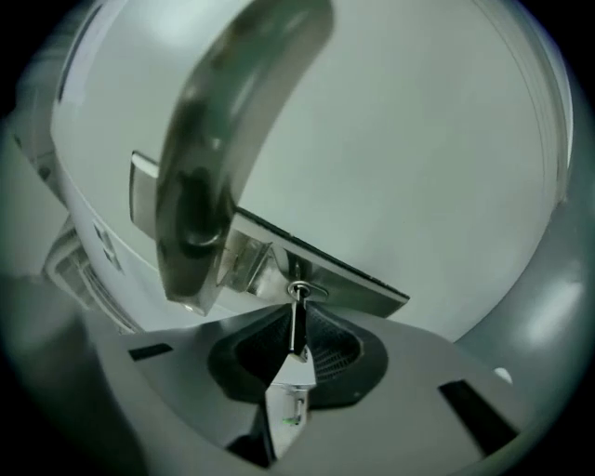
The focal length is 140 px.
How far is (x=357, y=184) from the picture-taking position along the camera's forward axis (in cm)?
10.1

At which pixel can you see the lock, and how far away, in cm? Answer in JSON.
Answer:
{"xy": [299, 291], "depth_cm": 14.0}

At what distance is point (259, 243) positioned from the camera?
0.130m

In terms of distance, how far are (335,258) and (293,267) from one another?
4.1cm

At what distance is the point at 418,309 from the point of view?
0.587 ft

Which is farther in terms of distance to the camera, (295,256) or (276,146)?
(295,256)

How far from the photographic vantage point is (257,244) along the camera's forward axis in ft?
0.428

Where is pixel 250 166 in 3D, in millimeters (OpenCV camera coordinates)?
(-40, -57, 108)

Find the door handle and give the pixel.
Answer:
(218, 138)

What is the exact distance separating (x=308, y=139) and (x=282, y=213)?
0.194 feet

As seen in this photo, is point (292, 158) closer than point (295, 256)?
Yes

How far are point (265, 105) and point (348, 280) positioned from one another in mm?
183

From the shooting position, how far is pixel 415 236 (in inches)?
4.64

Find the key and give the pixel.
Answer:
(299,317)

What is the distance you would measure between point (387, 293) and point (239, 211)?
19.1 cm

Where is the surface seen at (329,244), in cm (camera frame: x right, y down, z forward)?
(2.8, 0.8, 12.5)

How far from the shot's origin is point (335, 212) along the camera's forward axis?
0.112 metres

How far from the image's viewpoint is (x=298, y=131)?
0.283 ft

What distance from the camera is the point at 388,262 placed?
13.2cm

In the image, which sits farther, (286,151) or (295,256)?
(295,256)
